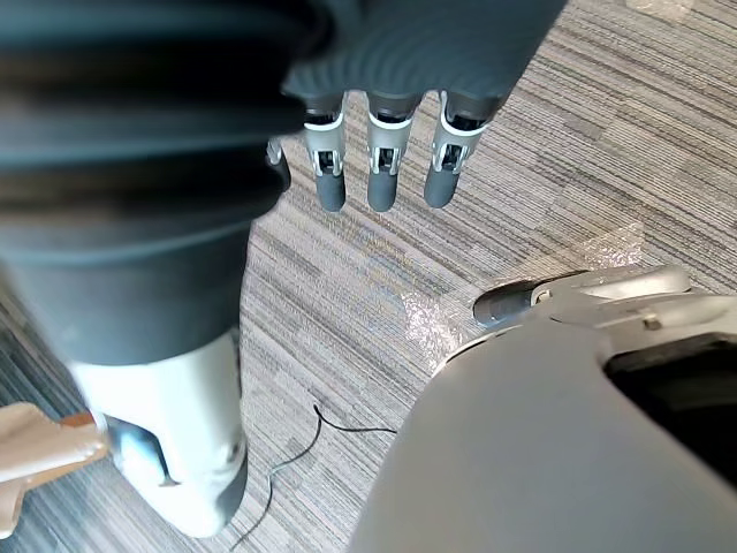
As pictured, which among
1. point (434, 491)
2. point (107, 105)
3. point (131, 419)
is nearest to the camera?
point (107, 105)

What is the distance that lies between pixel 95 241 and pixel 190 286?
0.015 meters

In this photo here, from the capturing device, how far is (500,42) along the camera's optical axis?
0.214 feet

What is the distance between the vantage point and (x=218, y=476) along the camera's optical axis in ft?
0.273

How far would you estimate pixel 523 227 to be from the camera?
0.567 m

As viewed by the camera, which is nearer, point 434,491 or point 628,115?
point 434,491

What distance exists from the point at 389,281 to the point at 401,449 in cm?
50.6

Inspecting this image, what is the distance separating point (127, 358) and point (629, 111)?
711mm

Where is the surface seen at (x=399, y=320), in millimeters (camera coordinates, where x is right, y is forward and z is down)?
(72, 630, 56)

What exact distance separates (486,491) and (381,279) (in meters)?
0.544

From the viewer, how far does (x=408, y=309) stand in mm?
626

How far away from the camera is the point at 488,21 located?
60 millimetres

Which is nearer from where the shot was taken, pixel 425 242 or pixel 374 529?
pixel 374 529

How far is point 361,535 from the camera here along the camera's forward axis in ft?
0.378

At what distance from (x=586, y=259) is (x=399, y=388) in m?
0.378

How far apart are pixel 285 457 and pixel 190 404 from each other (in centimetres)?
71.9

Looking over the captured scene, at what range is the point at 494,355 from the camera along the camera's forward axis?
0.157 metres

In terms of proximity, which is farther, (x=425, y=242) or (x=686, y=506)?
(x=425, y=242)

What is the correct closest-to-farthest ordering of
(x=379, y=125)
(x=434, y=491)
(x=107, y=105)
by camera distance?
(x=107, y=105) < (x=434, y=491) < (x=379, y=125)

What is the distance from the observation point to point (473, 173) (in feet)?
1.936

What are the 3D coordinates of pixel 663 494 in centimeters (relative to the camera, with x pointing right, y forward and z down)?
(7.1, 8.0, 4.8)

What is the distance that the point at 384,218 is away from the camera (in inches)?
25.13

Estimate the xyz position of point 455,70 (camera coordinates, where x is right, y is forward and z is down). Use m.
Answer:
(0.019, 0.070, -0.044)
